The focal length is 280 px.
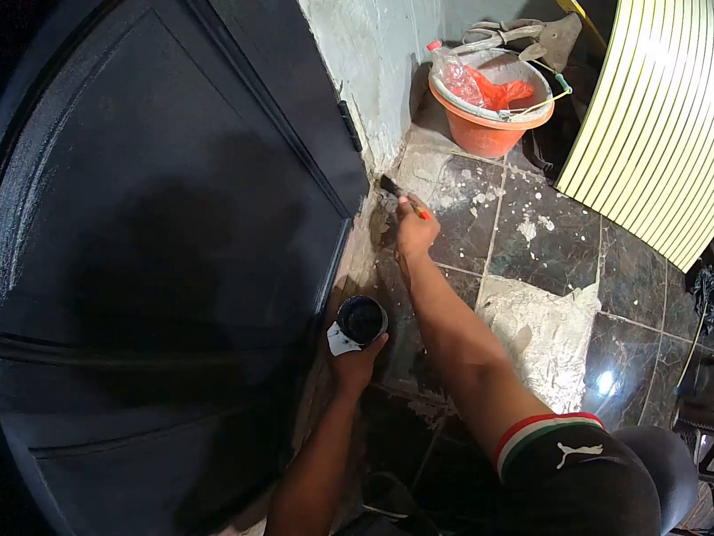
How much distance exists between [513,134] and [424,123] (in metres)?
0.28

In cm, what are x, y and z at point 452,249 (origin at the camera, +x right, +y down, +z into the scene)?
(21.6, -4.3, 60.2)

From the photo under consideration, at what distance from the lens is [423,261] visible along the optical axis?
454 mm

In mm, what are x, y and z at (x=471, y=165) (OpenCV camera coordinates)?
(288, -264, 626)

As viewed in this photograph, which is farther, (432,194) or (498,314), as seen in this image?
(432,194)

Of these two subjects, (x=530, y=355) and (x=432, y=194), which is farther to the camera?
(x=432, y=194)

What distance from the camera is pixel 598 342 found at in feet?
1.49

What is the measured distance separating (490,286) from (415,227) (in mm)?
239

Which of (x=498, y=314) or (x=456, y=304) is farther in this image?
(x=498, y=314)

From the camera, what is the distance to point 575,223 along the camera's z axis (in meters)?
0.53

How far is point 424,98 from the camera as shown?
0.67 metres

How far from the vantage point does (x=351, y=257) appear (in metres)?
0.64

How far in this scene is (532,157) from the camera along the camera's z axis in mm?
582

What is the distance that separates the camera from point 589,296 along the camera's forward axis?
485 millimetres

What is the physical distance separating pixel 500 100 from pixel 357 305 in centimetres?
59.5

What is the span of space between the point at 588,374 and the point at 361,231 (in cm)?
67.1

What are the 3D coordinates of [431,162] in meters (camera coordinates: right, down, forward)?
(0.185, -0.274, 0.653)

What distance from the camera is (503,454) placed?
7.83 inches

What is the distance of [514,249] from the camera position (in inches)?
22.11

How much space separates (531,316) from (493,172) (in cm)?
36.8

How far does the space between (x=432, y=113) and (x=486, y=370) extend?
680mm
